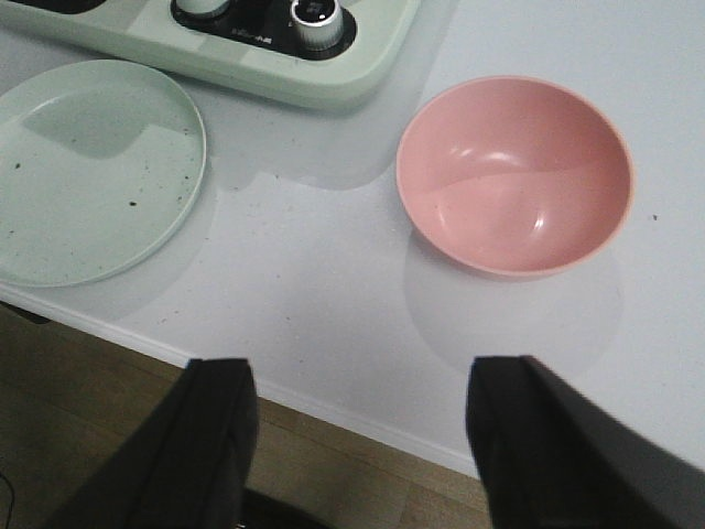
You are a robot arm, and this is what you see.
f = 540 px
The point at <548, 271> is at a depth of 28.9 centimetres.
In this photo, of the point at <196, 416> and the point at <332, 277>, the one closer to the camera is the point at <196, 416>.
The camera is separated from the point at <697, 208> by 36.0 centimetres.
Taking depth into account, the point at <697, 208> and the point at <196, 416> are 37.4 centimetres apart.
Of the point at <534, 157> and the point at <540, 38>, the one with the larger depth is the point at <540, 38>.
